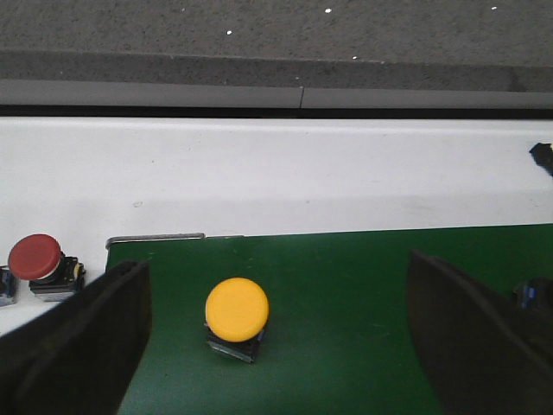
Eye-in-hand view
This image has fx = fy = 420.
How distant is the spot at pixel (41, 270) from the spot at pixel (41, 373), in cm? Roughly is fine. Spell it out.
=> Thirty-one centimetres
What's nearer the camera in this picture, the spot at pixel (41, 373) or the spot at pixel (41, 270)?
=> The spot at pixel (41, 373)
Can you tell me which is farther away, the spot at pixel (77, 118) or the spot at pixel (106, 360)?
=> The spot at pixel (77, 118)
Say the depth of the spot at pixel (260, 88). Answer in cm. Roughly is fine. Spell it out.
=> Forty-eight centimetres
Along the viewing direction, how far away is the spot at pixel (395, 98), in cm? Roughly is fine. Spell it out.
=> Fifty-one centimetres
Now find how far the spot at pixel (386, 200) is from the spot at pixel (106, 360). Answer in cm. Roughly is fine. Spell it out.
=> Forty-one centimetres
